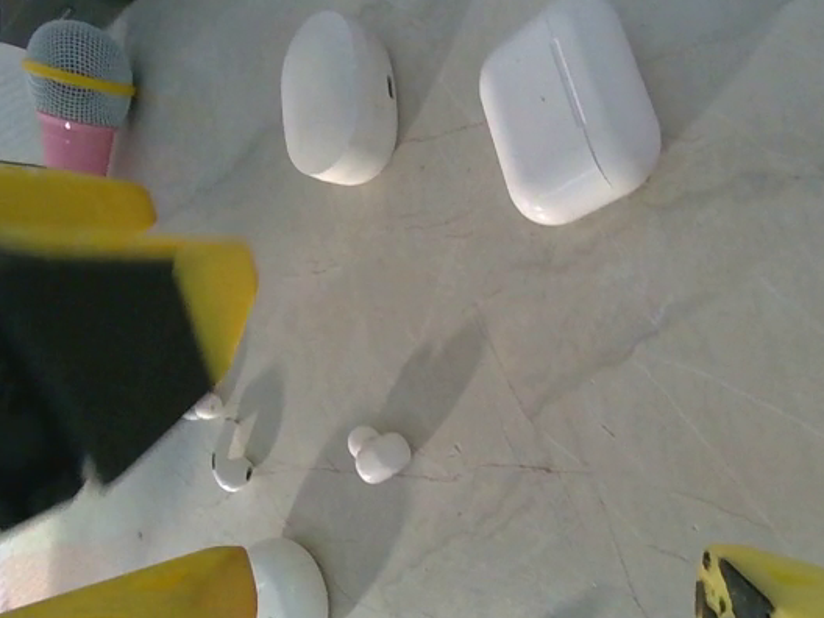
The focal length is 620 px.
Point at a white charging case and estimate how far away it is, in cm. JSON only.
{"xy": [337, 80], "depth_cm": 20.8}
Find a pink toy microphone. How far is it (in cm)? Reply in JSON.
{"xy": [77, 71], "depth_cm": 31.6}
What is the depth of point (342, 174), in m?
0.218
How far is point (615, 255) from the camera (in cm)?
17.4
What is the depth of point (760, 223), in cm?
15.1
